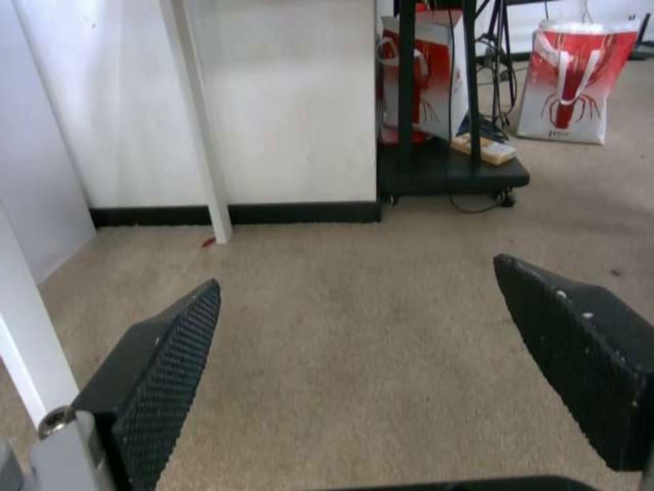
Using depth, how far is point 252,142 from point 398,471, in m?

0.689 metres

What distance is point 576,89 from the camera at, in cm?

117.0 centimetres

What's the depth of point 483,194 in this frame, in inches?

39.6 inches

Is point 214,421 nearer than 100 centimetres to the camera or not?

Yep

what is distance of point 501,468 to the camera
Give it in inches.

17.1 inches

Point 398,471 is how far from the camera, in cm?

44.3 centimetres

